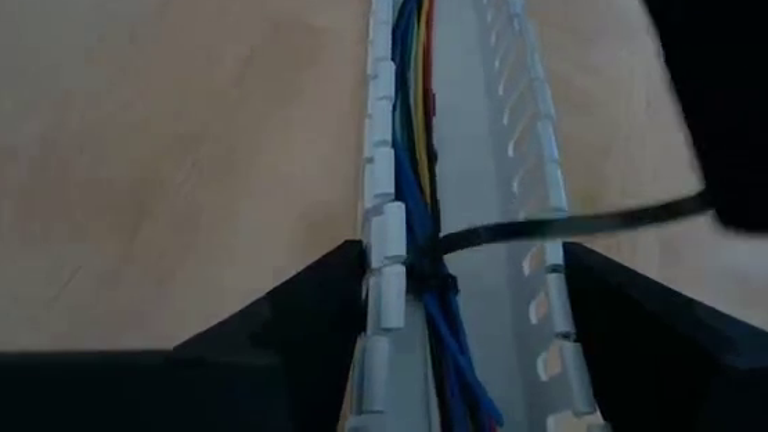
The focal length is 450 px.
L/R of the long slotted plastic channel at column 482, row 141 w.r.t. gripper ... right
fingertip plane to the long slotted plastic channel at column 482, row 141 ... 0.071 meters
